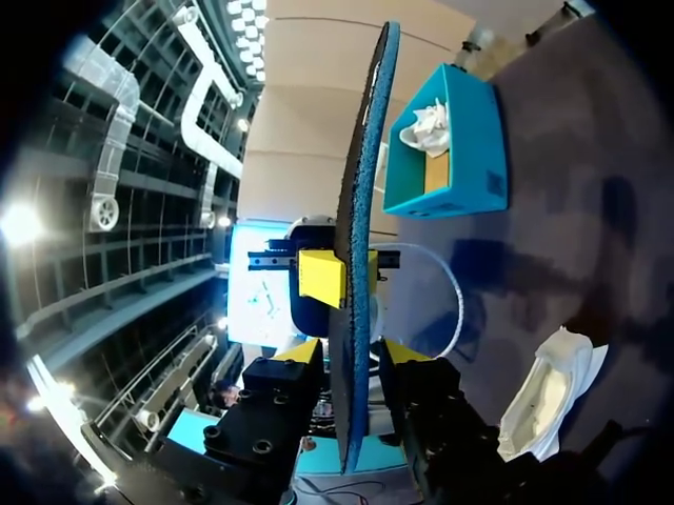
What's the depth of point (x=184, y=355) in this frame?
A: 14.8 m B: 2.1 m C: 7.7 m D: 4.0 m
D: 4.0 m
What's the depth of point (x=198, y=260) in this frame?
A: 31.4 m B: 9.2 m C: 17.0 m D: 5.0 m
D: 5.0 m
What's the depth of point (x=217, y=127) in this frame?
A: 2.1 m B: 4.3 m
B: 4.3 m
